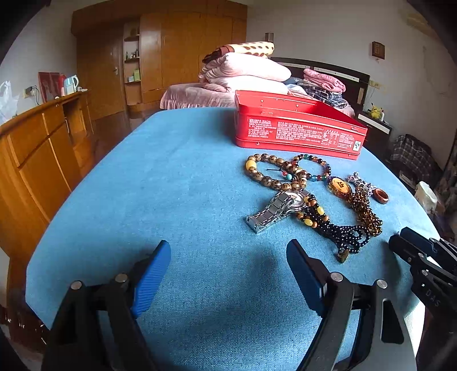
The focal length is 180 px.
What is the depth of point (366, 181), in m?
0.217
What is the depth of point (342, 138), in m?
0.250
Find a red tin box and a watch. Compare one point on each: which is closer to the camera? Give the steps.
Red tin box: at (270, 121), depth ≈ 24.3 cm
Watch: at (286, 202), depth ≈ 15.2 cm
Depths: 15.2 < 24.3
Closer to the camera: watch
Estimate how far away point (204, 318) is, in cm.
8.9
